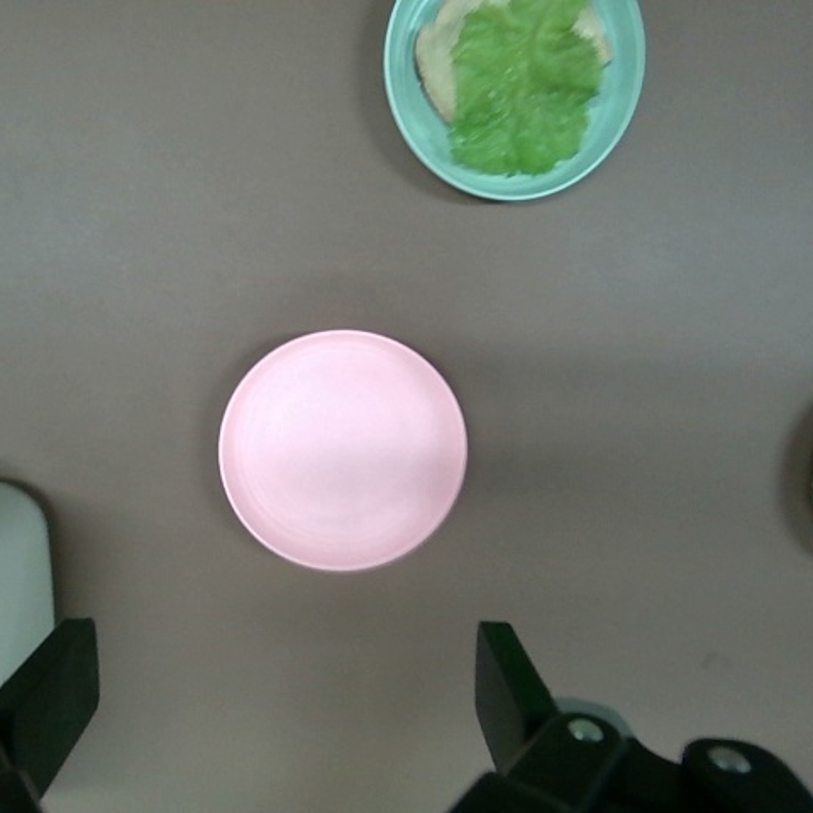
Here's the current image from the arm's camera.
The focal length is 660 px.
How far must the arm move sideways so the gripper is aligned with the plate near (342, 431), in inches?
right 0.9
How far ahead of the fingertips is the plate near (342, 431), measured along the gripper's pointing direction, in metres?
0.392
